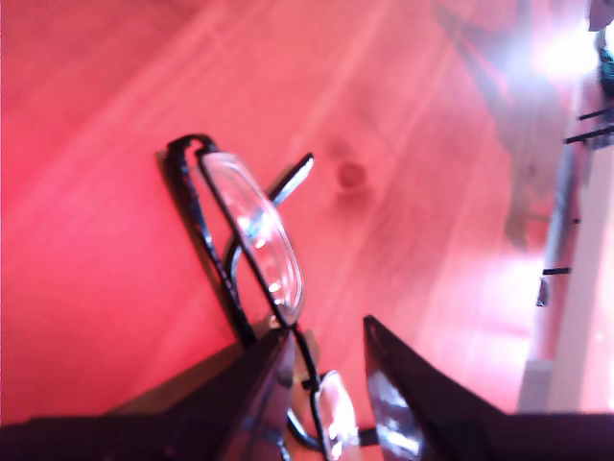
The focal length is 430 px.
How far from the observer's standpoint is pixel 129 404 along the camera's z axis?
107 mm

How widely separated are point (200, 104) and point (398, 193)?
0.093 meters

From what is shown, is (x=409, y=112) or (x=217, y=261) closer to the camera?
(x=217, y=261)

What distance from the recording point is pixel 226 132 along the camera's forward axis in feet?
0.444

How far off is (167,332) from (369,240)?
0.086 meters

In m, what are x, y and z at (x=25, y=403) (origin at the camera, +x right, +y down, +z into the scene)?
(-0.062, 0.036, 0.093)

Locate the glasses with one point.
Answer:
(252, 230)

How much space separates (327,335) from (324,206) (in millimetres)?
46

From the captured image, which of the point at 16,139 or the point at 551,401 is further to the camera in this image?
the point at 551,401

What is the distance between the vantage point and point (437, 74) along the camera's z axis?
22.1cm

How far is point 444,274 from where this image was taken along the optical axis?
20.1 cm

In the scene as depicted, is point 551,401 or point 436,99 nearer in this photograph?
point 436,99

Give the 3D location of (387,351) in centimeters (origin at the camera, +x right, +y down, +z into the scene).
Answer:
(1.8, 2.8, 10.5)

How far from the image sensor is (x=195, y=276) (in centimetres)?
12.2

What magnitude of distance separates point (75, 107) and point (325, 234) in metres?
0.086

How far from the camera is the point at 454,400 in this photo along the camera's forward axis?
8.3 centimetres

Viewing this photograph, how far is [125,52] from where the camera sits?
11.8 cm

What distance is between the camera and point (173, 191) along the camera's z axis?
0.399 ft
